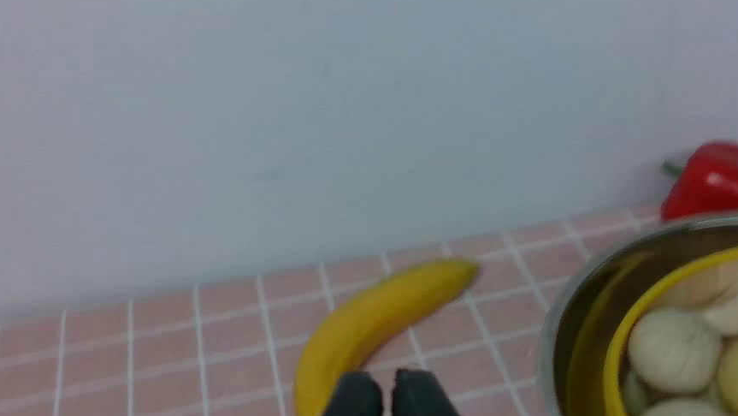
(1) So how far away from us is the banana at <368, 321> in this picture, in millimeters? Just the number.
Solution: 512
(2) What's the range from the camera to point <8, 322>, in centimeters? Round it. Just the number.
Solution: 57
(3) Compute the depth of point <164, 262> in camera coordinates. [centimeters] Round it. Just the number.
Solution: 57
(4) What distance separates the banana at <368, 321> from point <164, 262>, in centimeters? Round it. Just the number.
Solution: 16
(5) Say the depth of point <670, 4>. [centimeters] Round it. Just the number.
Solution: 50
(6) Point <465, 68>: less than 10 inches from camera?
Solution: no
